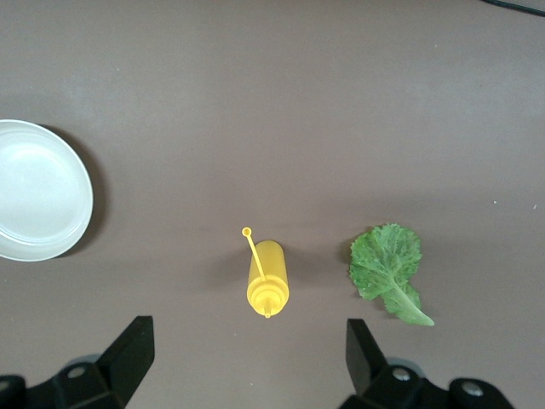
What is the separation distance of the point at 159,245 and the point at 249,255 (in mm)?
138

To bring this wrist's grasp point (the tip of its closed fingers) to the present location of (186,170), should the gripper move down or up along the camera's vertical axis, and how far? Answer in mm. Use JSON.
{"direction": "up", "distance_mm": 111}

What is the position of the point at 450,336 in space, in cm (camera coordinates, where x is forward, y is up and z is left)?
(54.5, -21.9, -29.3)

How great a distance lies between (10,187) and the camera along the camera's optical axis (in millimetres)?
470

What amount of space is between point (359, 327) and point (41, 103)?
518 millimetres

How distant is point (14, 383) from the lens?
0.348 ft

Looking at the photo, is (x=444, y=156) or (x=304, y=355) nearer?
(x=444, y=156)

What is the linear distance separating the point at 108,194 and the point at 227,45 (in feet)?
0.896

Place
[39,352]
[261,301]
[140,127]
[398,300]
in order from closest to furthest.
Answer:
[261,301] < [140,127] < [398,300] < [39,352]

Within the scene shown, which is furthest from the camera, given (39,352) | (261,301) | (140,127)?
(39,352)

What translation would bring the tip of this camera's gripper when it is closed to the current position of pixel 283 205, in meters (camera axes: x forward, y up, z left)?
(0.328, 0.060, -0.025)

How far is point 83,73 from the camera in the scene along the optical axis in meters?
0.447

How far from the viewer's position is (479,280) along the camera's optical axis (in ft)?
1.725

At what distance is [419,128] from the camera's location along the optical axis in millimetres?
475

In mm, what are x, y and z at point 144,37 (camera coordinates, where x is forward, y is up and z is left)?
(440, 228, 175)

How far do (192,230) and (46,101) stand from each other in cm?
26.9

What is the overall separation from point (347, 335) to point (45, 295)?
0.542 metres

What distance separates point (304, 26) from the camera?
0.444m

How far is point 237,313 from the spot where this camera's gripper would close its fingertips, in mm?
382

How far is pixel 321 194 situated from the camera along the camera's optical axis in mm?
491

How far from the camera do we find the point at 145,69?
1.470 feet

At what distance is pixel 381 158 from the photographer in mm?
483

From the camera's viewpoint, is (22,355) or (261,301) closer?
(261,301)

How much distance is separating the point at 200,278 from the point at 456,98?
0.462 meters

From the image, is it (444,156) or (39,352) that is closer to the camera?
(444,156)

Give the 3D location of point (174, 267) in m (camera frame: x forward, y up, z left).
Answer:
(0.508, -0.096, 0.154)

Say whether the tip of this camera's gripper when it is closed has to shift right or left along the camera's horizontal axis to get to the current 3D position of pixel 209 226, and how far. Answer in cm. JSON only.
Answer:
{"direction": "left", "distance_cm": 8.8}
